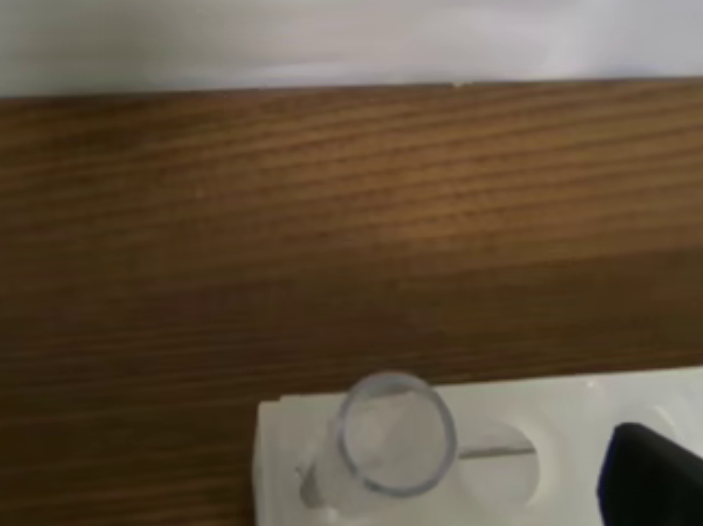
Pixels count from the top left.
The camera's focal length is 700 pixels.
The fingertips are 0.126 meters off the table.
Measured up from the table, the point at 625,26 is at 0.030 meters.
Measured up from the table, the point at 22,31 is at 0.033 meters.
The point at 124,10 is 0.043 meters above the table.
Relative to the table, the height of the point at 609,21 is 0.034 meters.
